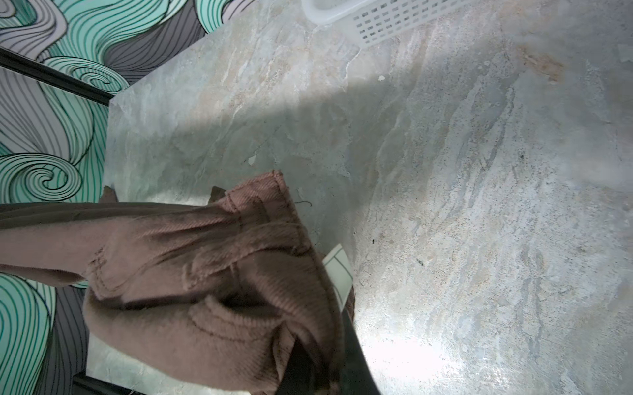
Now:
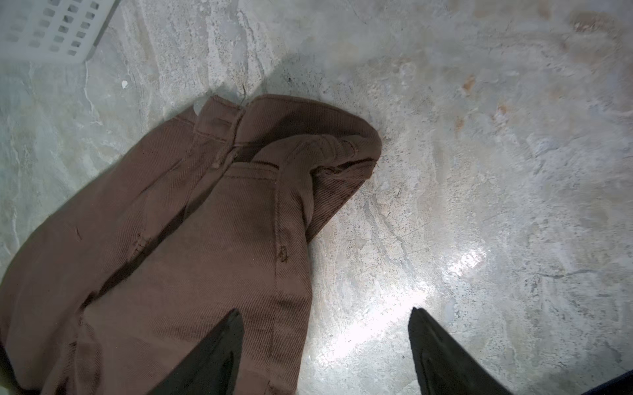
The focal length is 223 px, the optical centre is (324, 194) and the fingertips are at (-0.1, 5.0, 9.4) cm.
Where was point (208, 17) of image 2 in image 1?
[481, 76]
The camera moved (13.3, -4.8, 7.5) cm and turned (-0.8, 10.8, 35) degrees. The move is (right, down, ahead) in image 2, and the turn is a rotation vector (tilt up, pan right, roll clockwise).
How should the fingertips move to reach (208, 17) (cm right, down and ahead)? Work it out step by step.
In image 1: (481, 76)
Lens distortion: small
Corrected for the turn = (481, 76) rotated by (0.8, -10.8, -35) degrees = (342, 28)
Shift in x = 342 − 208 = 134 px
Pixels from centre = 342 − 324 = 18 px
Depth = (focal length × move right − pixels from centre × move ahead) / shift = (223 × 13.3 − 18 × 7.5) / 134 = (2965.9 − 135) / 134 = 2830.9 / 134 = 21.1 cm
Right of the camera ≈ -11.0 cm
Down from the camera ≈ -15.8 cm
Offset = (right, down, depth) − fingertips = (-11.0, -15.8, 21.1) − (-0.1, 5.0, 9.4) = (-10.9, -20.8, 11.7) cm
Between the fingers? no
